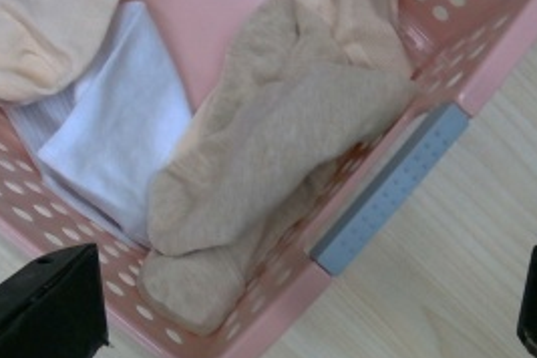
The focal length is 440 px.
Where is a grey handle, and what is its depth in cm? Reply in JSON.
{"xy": [391, 192], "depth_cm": 16.2}
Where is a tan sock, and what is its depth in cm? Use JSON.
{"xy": [280, 141], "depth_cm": 19.1}
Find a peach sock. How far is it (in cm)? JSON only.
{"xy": [19, 29], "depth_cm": 20.1}
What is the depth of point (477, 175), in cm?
25.0
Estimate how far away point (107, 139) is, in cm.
20.4
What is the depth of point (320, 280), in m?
0.16
